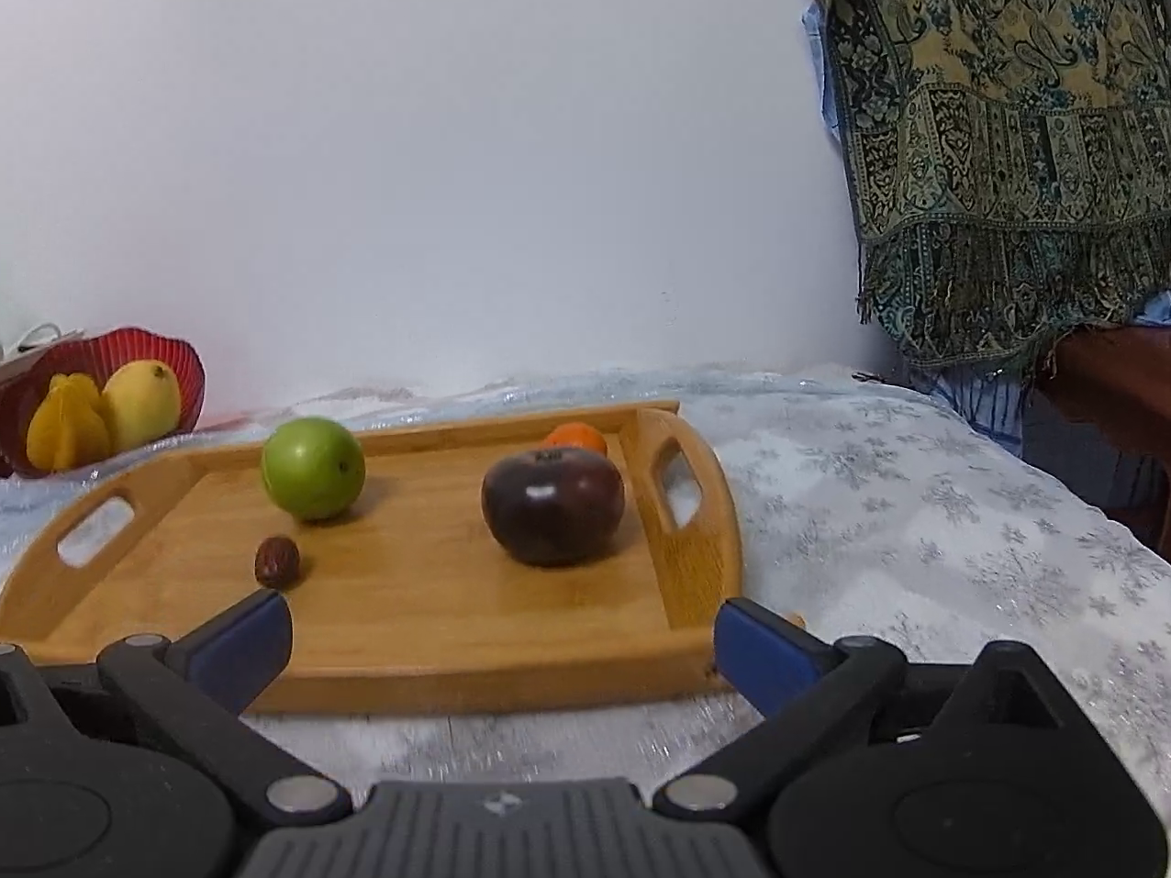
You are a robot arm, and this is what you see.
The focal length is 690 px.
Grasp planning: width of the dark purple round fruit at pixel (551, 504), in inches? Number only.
2.5
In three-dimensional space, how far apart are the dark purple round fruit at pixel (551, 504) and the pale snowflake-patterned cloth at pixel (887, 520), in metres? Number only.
0.184
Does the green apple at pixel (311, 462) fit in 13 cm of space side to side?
yes
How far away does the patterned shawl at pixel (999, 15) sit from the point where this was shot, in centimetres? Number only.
49.9
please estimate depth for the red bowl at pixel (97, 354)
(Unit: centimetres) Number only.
65.1
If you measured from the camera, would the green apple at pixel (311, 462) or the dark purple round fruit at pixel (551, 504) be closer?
dark purple round fruit
